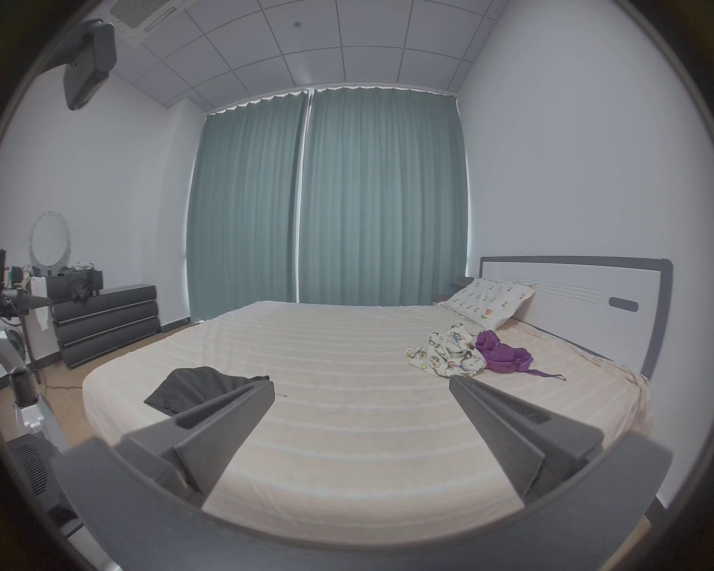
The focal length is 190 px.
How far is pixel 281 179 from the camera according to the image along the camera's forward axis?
1829 mm

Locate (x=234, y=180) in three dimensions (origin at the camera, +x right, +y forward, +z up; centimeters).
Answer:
(-141.8, 183.4, 122.2)

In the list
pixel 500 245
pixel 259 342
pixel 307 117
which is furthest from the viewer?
pixel 307 117

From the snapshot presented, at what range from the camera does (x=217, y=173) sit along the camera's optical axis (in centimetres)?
182.0

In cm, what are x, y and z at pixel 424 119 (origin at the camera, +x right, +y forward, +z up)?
(76.7, 168.7, 188.0)

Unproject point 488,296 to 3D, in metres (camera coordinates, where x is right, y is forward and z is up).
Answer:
(0.914, 1.174, -0.071)

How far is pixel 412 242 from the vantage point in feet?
6.155

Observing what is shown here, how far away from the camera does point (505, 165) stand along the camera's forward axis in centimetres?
112.3

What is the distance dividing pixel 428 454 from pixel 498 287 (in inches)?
49.84

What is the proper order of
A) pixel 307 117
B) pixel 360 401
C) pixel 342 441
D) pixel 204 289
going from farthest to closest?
pixel 204 289 → pixel 307 117 → pixel 360 401 → pixel 342 441

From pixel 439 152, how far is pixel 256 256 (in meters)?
2.297

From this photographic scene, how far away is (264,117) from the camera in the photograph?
1.717 metres

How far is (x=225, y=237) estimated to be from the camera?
1924mm

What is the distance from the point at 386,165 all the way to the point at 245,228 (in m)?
1.656

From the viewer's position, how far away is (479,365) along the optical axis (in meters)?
0.557

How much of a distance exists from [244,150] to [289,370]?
8.110ft

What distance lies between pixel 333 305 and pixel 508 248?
1.478 m

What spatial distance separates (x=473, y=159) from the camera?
1.573 meters

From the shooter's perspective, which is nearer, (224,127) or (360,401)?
(360,401)

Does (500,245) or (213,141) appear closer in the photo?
(500,245)

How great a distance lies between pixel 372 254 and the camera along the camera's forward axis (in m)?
1.903

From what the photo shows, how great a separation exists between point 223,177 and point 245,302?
60.04 inches
